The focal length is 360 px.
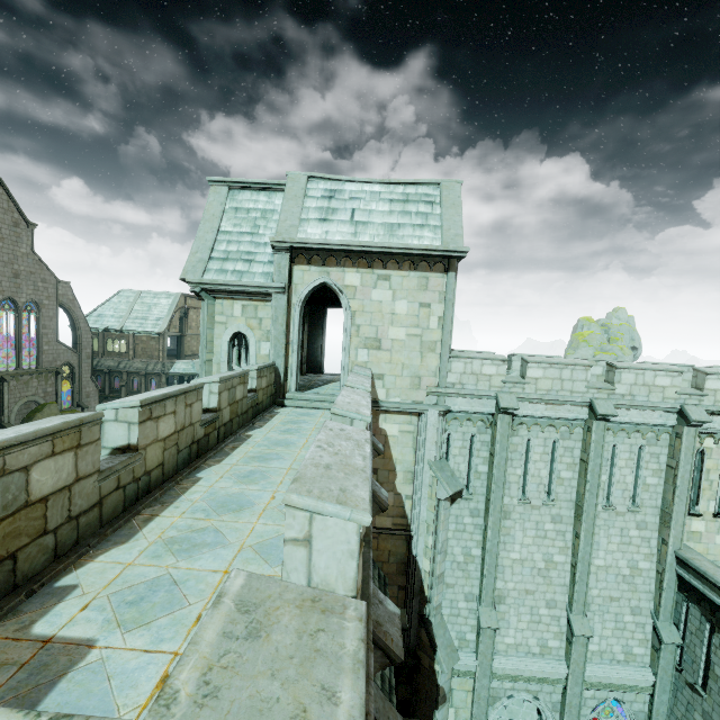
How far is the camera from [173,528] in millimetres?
4910

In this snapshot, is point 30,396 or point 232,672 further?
point 30,396

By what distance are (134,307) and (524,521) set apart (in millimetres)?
56280

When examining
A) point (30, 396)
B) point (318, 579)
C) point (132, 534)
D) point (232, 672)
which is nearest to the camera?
point (232, 672)

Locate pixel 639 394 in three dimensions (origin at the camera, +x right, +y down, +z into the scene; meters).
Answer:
(10.25, 1.26, 13.20)

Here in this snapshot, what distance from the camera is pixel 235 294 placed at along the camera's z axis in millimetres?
13195

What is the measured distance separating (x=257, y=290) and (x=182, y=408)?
7218mm

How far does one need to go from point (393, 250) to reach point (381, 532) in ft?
34.4

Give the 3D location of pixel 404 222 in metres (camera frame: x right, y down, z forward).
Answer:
(1.60, -4.95, 12.92)

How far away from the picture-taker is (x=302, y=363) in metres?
19.0

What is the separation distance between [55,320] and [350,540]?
4837 centimetres

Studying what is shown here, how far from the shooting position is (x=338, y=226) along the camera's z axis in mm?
12828

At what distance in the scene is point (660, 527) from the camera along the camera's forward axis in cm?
1362

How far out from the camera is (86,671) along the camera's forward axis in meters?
2.86

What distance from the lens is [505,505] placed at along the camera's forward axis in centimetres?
1388

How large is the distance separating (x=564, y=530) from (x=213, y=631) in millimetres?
15986

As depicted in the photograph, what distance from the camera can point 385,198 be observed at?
13.4 m

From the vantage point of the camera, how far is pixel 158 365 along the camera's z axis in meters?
49.9

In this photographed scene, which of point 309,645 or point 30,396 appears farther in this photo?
point 30,396

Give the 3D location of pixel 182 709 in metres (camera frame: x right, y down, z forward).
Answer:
(-0.54, 1.07, 1.10)

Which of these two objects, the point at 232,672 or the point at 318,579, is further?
the point at 318,579

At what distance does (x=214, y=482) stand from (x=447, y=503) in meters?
9.49

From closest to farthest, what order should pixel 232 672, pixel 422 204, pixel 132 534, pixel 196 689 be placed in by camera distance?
pixel 196 689
pixel 232 672
pixel 132 534
pixel 422 204
